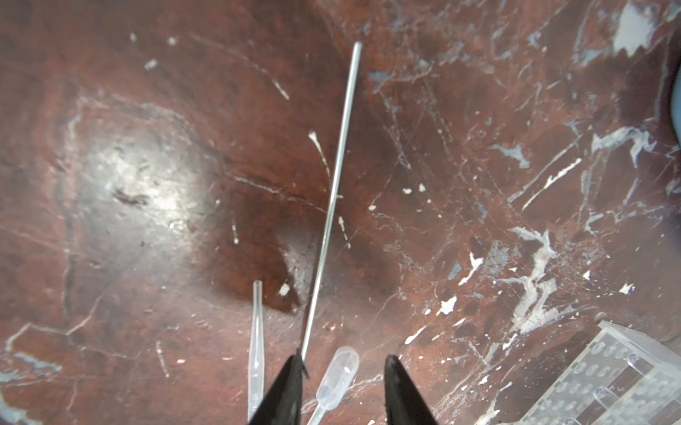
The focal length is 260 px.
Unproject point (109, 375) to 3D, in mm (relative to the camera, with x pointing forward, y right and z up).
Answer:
(97, -86, -57)

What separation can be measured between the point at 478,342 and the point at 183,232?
0.162 meters

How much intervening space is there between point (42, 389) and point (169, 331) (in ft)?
0.151

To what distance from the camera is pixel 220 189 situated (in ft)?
0.269

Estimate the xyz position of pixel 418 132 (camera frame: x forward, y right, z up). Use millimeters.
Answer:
(92, 27, 26)

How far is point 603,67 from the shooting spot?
3.98 inches

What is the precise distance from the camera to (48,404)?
0.095 m

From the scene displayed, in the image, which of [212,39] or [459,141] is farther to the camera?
[459,141]

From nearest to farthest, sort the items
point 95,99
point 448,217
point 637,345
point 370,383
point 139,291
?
1. point 95,99
2. point 139,291
3. point 448,217
4. point 370,383
5. point 637,345

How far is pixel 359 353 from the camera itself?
0.128 m

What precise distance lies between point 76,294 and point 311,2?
0.107m

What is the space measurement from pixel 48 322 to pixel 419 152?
133 mm

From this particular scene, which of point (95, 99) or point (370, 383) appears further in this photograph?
point (370, 383)

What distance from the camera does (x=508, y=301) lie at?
0.144 m

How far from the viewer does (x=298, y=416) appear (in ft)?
0.301

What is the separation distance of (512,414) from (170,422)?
0.790 feet

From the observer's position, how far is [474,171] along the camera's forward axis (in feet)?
0.342

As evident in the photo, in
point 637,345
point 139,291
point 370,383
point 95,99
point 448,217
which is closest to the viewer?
point 95,99

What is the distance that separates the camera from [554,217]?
0.127 m

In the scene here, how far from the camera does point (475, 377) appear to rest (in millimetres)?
167

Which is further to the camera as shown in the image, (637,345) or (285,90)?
(637,345)

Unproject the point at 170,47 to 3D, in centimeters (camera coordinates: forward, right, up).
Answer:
(6.6, -4.2, 3.8)

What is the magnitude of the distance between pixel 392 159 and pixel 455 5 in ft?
0.148
